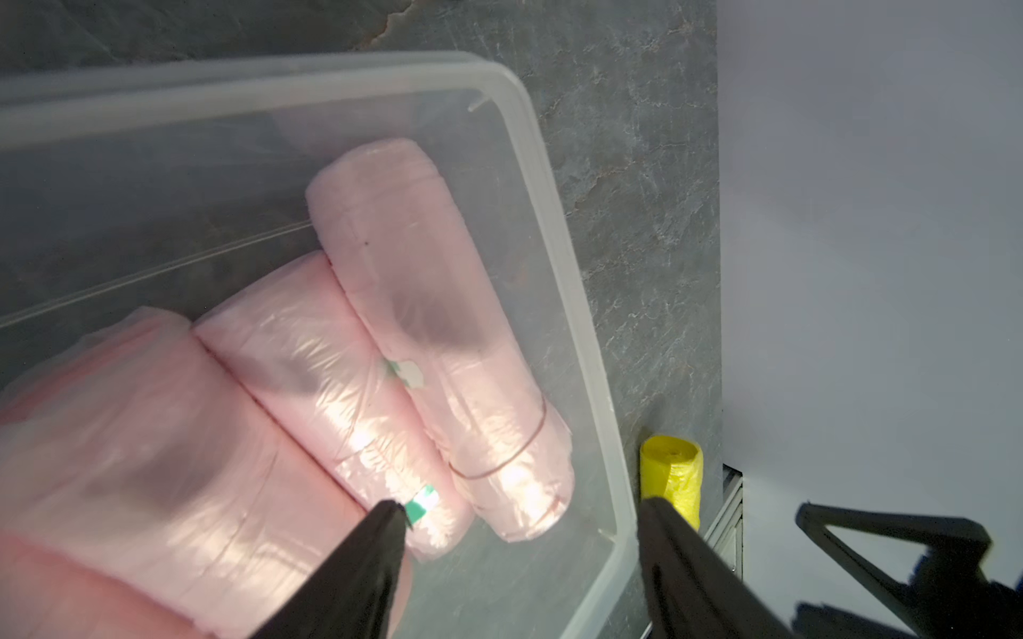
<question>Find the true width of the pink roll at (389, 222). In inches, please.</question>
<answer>about 1.8 in</answer>
